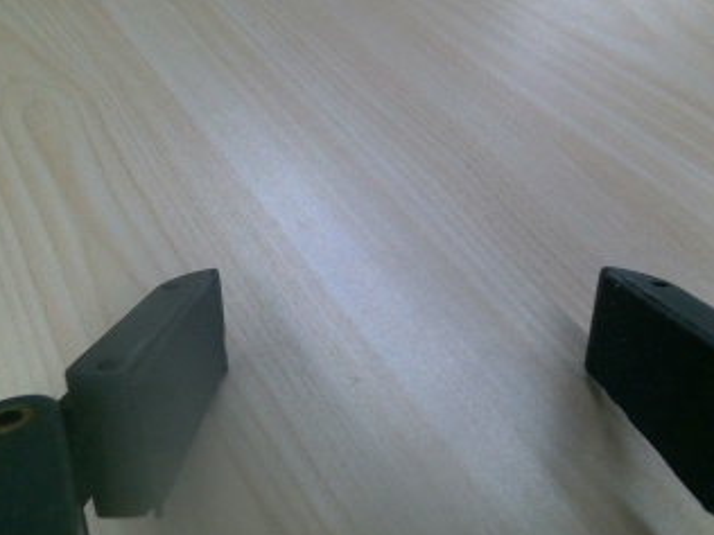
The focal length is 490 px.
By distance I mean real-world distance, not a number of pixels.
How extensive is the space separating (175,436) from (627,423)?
8.6 cm

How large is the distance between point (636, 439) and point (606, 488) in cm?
1.2

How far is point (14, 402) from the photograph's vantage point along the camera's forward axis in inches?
2.47

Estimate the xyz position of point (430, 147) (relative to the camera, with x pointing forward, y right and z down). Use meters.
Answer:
(0.133, 0.020, -0.033)

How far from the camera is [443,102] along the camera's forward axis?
0.142 meters

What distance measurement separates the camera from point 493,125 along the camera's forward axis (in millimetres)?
137

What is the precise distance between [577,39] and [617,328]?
11.3cm

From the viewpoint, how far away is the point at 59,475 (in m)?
0.052

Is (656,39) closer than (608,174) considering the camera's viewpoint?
No

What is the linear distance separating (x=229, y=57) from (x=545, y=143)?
9.8 cm

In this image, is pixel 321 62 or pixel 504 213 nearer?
pixel 504 213

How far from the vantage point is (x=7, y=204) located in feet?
0.416

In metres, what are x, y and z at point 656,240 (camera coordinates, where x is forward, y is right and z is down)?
(0.119, 0.073, -0.007)

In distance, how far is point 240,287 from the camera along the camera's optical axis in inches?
4.49

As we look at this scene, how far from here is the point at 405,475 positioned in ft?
0.309

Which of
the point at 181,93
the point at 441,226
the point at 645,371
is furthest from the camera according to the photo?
the point at 181,93

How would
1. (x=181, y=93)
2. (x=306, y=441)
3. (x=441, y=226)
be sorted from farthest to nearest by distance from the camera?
1. (x=181, y=93)
2. (x=441, y=226)
3. (x=306, y=441)

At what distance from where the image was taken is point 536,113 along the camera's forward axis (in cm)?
13.9

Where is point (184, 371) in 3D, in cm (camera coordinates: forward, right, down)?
(7.7, -2.7, 1.6)

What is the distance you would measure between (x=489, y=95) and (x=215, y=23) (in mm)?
91

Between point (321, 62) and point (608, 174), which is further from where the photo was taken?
point (321, 62)

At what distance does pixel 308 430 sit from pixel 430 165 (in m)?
0.074

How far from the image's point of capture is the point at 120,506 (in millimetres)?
66
